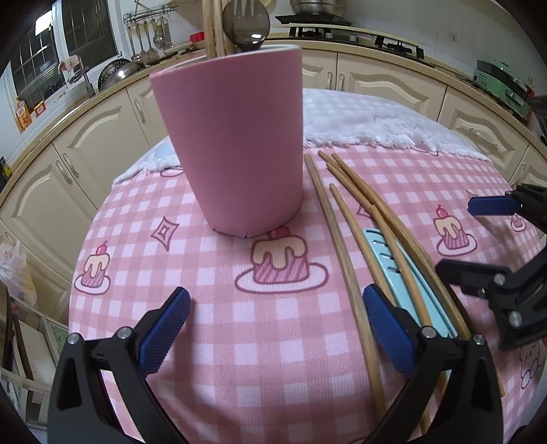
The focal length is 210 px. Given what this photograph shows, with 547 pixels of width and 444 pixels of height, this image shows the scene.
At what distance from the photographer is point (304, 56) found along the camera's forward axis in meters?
0.60

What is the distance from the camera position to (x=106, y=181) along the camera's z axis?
2.503 ft

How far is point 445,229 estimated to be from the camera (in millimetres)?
132

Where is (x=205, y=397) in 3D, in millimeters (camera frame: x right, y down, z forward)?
(-37, 89, 80)

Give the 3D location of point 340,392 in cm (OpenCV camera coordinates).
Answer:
(3.3, 8.4, 7.9)

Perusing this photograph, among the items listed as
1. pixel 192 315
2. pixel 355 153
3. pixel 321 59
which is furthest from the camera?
pixel 321 59

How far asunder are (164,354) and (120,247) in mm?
112

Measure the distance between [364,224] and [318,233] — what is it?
35mm

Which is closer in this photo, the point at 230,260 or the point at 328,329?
the point at 328,329

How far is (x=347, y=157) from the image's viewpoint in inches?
7.39

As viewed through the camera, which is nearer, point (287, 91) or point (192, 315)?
point (287, 91)

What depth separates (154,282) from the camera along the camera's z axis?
0.401 feet

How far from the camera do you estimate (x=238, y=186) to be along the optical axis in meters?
0.11

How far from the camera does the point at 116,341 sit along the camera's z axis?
0.186 ft

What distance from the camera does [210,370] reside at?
90 mm

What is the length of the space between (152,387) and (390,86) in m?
0.87

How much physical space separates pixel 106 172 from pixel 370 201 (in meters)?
1.10
